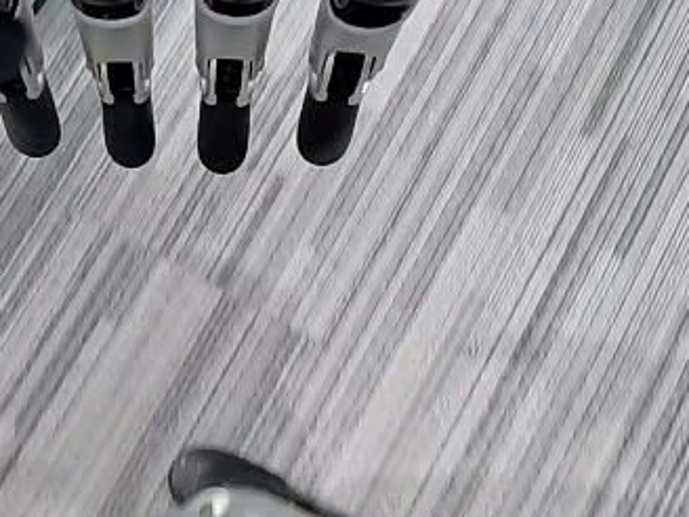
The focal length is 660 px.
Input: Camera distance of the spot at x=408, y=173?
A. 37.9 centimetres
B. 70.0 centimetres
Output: B
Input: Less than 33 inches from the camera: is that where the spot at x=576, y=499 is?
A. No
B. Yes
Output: B
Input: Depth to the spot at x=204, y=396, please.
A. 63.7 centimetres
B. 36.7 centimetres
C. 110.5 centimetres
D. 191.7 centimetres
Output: A
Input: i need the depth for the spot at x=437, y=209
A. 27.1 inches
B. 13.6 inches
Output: A
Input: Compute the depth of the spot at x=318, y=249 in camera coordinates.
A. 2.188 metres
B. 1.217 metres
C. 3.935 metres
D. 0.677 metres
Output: D
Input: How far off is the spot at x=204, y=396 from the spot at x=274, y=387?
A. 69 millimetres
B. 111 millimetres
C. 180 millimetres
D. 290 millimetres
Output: A
